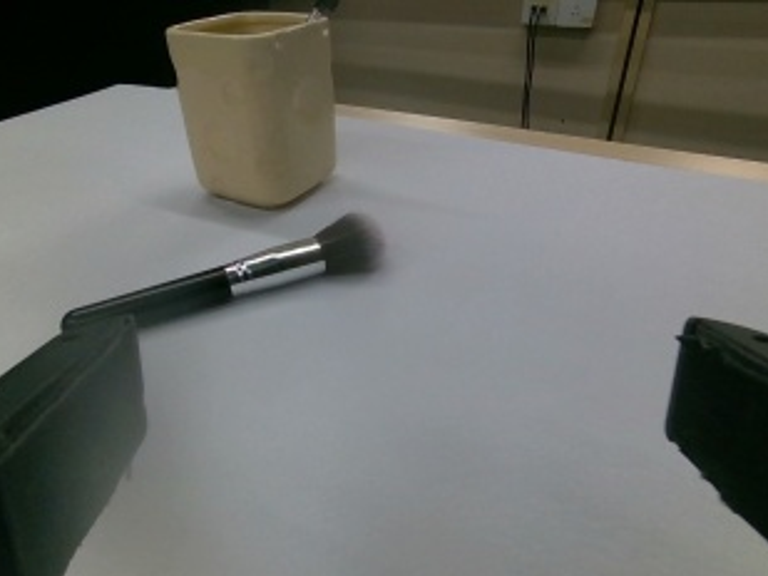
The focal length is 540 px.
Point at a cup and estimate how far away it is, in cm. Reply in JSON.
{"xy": [252, 55], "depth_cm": 30.0}
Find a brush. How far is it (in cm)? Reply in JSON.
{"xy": [339, 252], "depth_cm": 28.5}
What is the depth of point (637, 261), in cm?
28.8
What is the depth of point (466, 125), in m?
0.549
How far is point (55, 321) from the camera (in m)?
0.271
